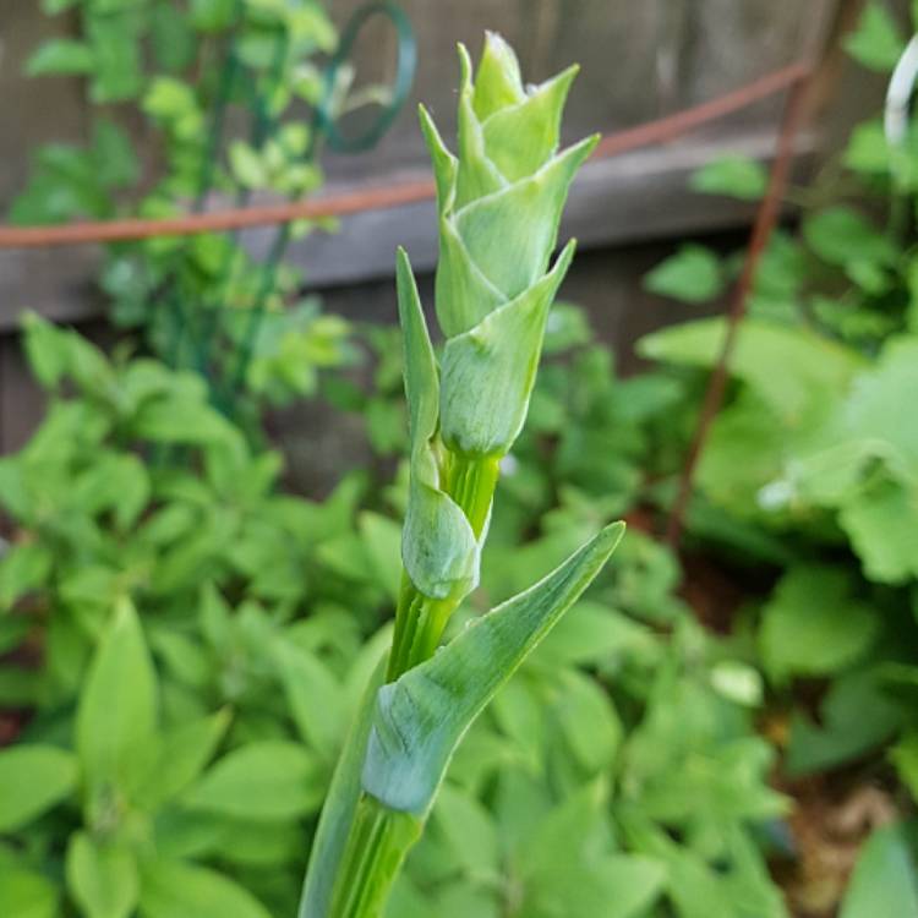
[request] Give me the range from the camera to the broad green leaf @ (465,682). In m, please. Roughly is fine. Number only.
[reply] 0.30
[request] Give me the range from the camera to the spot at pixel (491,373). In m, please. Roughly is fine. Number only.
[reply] 0.28
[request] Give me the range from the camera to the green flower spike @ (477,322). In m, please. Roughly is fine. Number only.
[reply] 0.28
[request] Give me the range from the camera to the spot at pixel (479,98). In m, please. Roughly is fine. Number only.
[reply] 0.27
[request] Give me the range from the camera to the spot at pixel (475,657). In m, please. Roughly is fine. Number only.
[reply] 0.29
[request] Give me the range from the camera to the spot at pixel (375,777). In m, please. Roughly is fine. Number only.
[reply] 0.32
